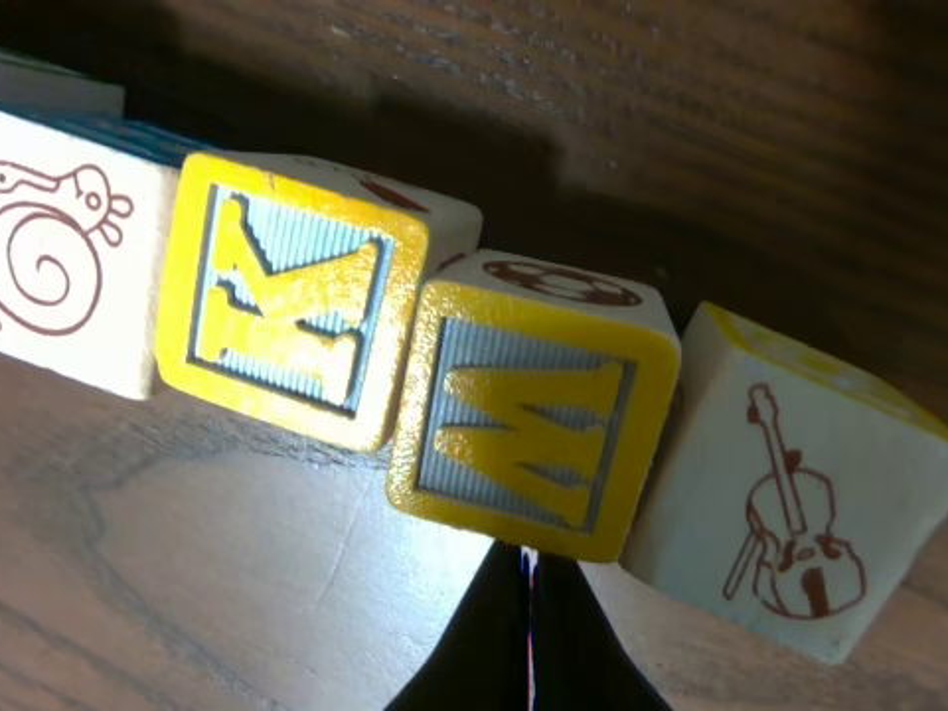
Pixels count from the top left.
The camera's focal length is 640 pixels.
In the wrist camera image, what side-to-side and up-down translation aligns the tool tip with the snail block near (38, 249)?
5.8 centimetres to the left; 5.0 centimetres up.
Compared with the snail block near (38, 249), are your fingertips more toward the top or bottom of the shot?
Bottom.
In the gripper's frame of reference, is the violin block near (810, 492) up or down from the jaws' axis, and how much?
2.8 centimetres up.
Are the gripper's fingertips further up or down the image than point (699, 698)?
Up.
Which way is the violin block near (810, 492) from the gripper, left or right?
Right.
